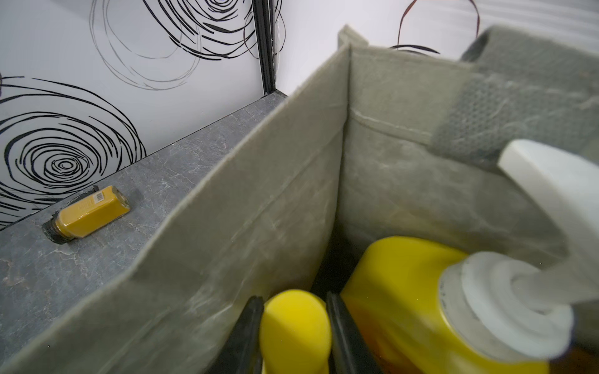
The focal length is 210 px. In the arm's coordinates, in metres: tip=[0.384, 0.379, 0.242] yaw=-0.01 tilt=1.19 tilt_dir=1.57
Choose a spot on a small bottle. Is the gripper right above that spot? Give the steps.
Small bottle: at (294, 326)
Going straight down, the gripper lands at: (294, 305)
Error right in the picture ≈ 0.000 m
Error up in the picture ≈ -0.011 m
Picture right, in the arm's axes = (cos(yaw), sin(yaw)) = (cos(-0.01), sin(-0.01)) = (1.000, -0.010)
Picture up, in the arm's axes = (-sin(yaw), cos(yaw)) = (0.010, 1.000)
Move = error right * picture right + error up * picture up = 0.000 * (1.000, -0.010) + (-0.011) * (0.010, 1.000) = (0.000, -0.011) m
Goal = tip + move = (0.384, 0.379) + (0.000, -0.011) = (0.384, 0.368) m
Distance to move = sqrt(0.000^2 + (-0.011)^2) = 0.011 m
Lined up (within 0.02 m)? 0.011 < 0.02, so yes
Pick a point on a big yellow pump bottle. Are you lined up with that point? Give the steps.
Big yellow pump bottle: at (405, 308)
Going straight down, the gripper lands at: (294, 305)
Error right in the picture ≈ 0.056 m
Error up in the picture ≈ 0.003 m
Picture right, in the arm's axes = (cos(yaw), sin(yaw)) = (cos(-0.01), sin(-0.01)) = (1.000, -0.010)
Picture up, in the arm's axes = (-sin(yaw), cos(yaw)) = (0.010, 1.000)
Move = error right * picture right + error up * picture up = 0.056 * (1.000, -0.010) + 0.003 * (0.010, 1.000) = (0.056, 0.002) m
Goal = tip + move = (0.384, 0.379) + (0.056, 0.002) = (0.440, 0.381) m
Distance to move = sqrt(0.056^2 + 0.002^2) = 0.056 m
Lined up (within 0.02 m)? 0.056 >= 0.02, so no
